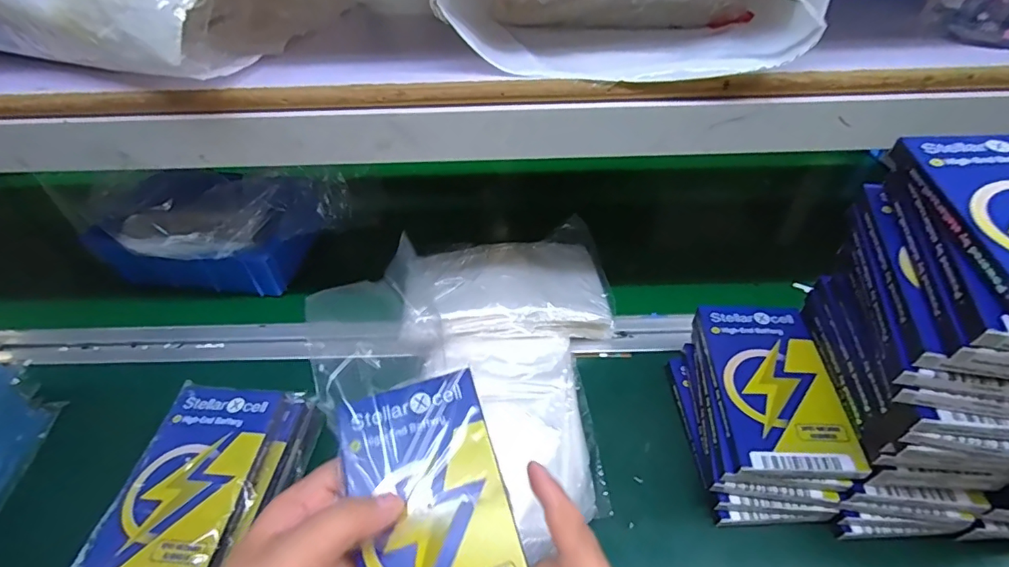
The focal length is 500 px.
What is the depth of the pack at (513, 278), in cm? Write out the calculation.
Edges: (402, 300), (605, 276)
Physical span ~ 19.8 cm
Span in the image = sqrt((605 - 402)**2 + (300 - 276)**2) = 204 px
Depth = focal length * physical span / span in the image = 500 * 19.8 / 204 = 48.5 cm
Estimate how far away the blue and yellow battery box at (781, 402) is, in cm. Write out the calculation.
Edges: (698, 309), (869, 472)
Physical span ~ 16.9 cm
Span in the image = sqrt((869 - 698)**2 + (472 - 309)**2) = 236 px
Depth = focal length * physical span / span in the image = 500 * 16.9 / 236 = 35.8 cm
